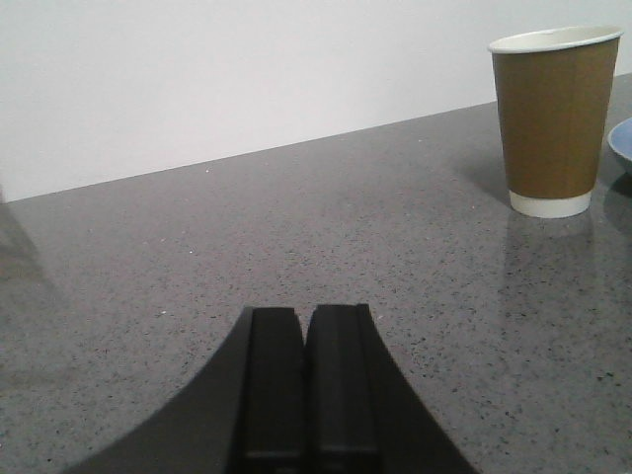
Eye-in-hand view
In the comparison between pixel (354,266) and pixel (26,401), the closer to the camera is pixel (26,401).
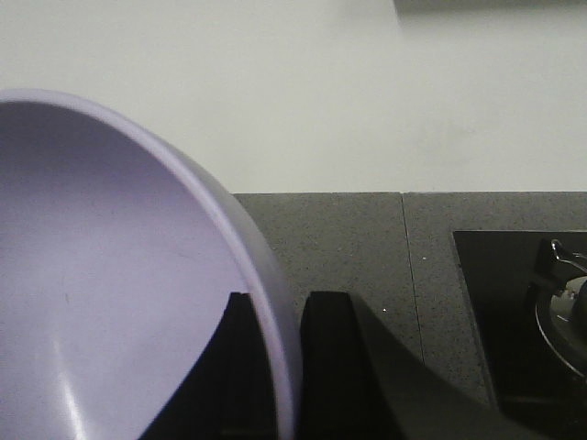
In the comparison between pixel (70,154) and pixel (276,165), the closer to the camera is pixel (70,154).
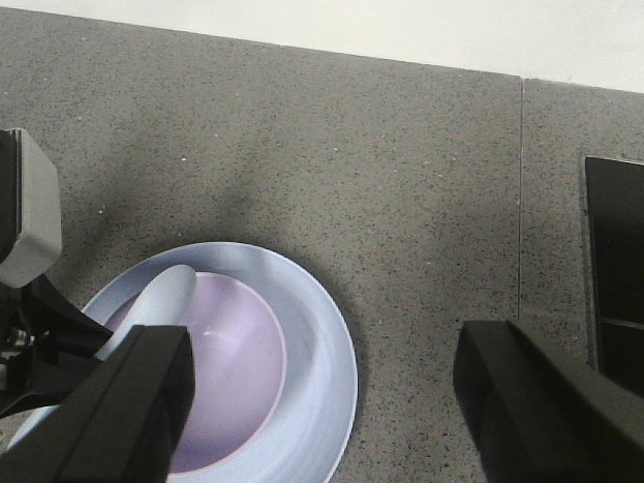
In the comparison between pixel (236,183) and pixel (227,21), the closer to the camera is pixel (236,183).
